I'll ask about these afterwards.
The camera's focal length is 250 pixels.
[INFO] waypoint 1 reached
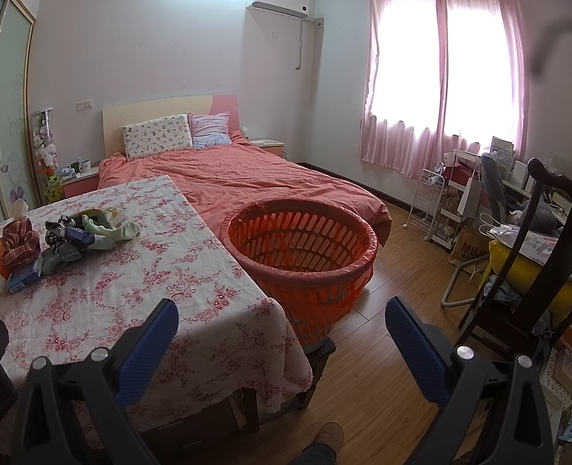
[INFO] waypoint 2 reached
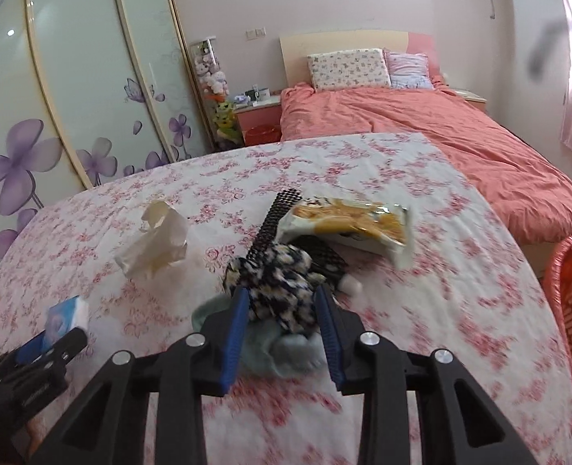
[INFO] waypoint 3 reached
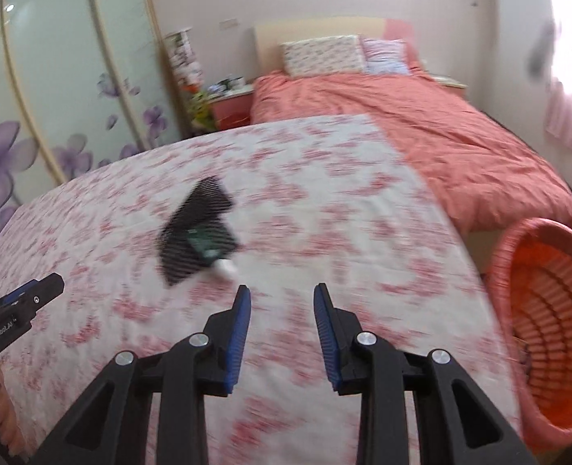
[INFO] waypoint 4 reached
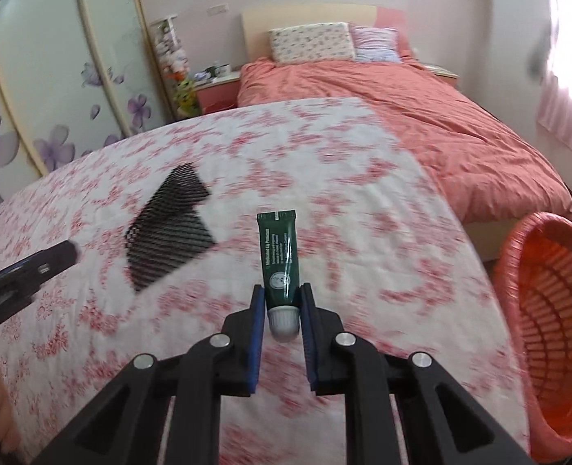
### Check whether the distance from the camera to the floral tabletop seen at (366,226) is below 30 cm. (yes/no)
yes

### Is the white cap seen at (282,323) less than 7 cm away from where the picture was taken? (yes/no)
no

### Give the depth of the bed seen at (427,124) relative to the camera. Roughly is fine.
About 85 cm.

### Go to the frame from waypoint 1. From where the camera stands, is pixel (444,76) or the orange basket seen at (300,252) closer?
That would be the orange basket seen at (300,252).

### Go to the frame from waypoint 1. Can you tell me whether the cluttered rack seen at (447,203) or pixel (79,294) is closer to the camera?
Pixel (79,294) is nearer.

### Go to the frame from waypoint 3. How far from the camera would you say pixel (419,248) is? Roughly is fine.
Estimated at 20 cm.

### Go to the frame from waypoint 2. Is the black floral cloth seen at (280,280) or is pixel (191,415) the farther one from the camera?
The black floral cloth seen at (280,280), by depth.

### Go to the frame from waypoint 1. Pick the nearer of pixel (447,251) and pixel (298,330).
Pixel (298,330).

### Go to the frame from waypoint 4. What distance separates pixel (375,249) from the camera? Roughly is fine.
It's roughly 17 cm from the lens.

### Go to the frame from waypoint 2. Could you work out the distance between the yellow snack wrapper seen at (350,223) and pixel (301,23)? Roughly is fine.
roughly 238 cm

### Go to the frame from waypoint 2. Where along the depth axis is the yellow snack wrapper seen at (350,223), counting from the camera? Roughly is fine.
19 cm from the camera.

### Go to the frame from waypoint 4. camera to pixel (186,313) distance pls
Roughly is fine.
16 cm or so.

